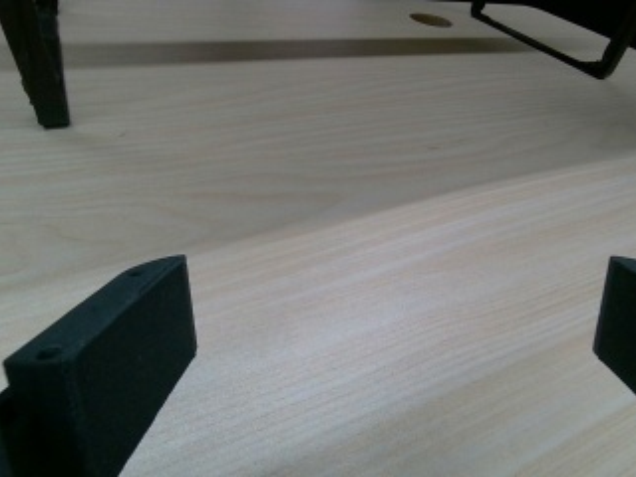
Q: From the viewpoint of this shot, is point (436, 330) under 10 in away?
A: Yes.
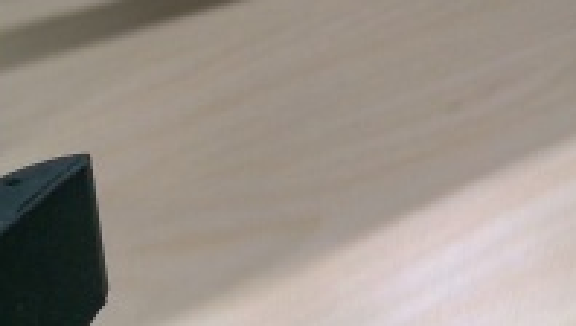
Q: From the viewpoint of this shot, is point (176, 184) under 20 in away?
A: Yes.
